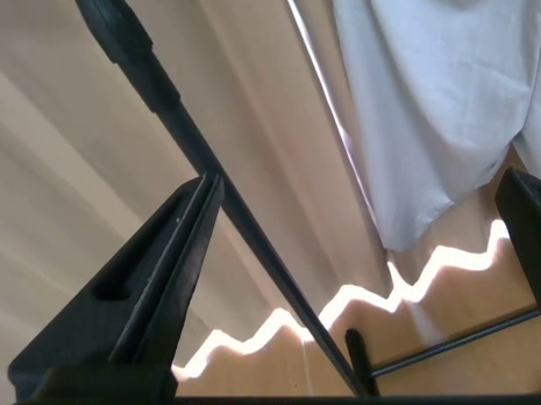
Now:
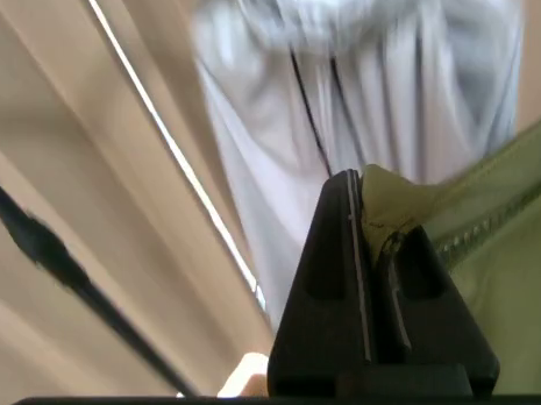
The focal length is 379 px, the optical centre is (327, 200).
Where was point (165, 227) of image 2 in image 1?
[272, 107]
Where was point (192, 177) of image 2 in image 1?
[309, 33]
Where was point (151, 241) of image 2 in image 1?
[255, 126]
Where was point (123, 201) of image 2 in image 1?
[224, 66]
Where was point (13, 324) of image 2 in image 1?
[109, 214]
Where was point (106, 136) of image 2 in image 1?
out of view
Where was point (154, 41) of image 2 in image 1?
out of view
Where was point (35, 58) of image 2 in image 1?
out of view
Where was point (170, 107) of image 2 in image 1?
out of view
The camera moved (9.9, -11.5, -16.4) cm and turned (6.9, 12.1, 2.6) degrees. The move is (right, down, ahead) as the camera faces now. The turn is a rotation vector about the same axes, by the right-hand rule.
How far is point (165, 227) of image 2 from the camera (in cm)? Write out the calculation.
In image 1: (272, 107)
Lens distortion: small
With the camera's turn undone = (272, 107) rotated by (-6.9, -12.1, -2.6) degrees = (185, 155)
Disparity in y = 155 - 227 = -72 px
Pixels from centre = 155 - 200 = -45 px
Depth = (focal length * move down - pixels from centre * move ahead) / disparity = (379 * (-11.5) - (-45) * (-16.4)) / (-72) = (-4358.5 - 738) / (-72) = -5096.5 / (-72) = 70.8 cm
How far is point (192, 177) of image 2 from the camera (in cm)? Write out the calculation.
In image 1: (309, 33)
Lens distortion: small
With the camera's turn undone = (309, 33) rotated by (-6.9, -12.1, -2.6) degrees = (223, 83)
Disparity in y = 83 - 177 = -94 px
Pixels from centre = 83 - 200 = -117 px
Depth = (focal length * move down - pixels from centre * move ahead) / disparity = (379 * (-11.5) - (-117) * (-16.4)) / (-94) = (-4358.5 - 1918.8) / (-94) = -6277.3 / (-94) = 66.8 cm
